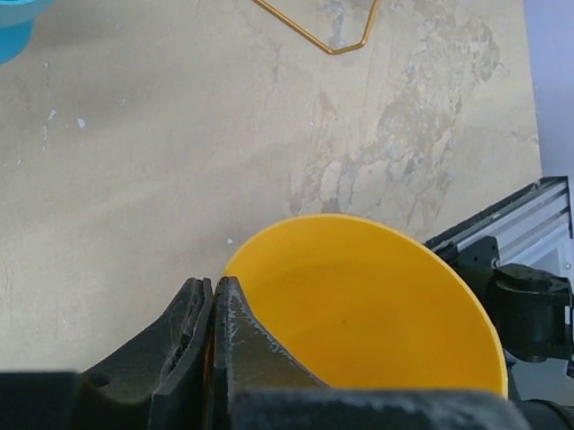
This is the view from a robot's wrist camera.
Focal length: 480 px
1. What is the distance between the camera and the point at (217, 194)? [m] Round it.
0.43m
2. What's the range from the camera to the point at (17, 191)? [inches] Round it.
13in
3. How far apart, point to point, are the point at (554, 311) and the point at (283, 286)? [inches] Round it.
16in
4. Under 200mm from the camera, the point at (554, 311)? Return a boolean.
false
